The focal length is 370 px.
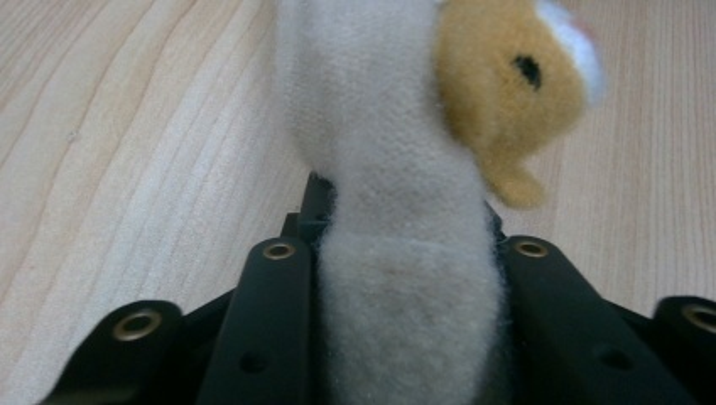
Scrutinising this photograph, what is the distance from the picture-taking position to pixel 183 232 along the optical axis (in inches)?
4.20

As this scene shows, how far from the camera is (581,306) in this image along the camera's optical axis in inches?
2.40

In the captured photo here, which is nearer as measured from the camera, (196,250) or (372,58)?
(372,58)

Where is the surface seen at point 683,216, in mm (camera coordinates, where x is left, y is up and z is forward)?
(-110, -5, 124)

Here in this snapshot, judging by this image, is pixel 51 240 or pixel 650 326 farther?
pixel 51 240

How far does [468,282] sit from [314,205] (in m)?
0.040

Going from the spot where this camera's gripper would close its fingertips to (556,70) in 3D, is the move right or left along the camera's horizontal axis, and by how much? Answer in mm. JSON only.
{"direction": "right", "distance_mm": 34}

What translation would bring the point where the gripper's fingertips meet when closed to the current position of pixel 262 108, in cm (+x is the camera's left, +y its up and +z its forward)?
(3.7, 2.7, 1.6)

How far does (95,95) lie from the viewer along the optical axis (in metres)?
0.120

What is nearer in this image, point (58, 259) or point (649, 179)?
point (58, 259)

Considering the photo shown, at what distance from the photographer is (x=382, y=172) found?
0.239 feet

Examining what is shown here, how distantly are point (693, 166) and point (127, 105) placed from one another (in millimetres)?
198

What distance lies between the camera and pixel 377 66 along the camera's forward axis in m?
0.075

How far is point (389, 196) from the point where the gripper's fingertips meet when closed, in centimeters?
3.6

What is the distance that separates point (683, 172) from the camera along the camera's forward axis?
130mm

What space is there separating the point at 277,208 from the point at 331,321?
0.166ft

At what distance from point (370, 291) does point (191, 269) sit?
0.200 ft

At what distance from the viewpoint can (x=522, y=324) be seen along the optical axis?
6.4 cm

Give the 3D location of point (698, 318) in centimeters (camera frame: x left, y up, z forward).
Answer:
(-5.8, -2.0, 6.2)

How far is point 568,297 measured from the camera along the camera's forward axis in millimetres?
63

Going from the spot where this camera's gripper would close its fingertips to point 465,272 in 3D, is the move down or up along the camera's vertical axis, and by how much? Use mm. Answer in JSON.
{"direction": "down", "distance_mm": 17}

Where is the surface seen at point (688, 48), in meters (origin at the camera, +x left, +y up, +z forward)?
(-0.138, 0.065, 0.153)

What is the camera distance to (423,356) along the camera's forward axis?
0.211ft

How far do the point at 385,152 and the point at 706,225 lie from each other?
4.92 inches

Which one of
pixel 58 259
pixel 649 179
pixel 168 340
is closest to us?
pixel 168 340

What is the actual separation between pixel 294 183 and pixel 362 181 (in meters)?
0.045

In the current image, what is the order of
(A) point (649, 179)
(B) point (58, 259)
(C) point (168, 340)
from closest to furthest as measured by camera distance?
(C) point (168, 340), (B) point (58, 259), (A) point (649, 179)
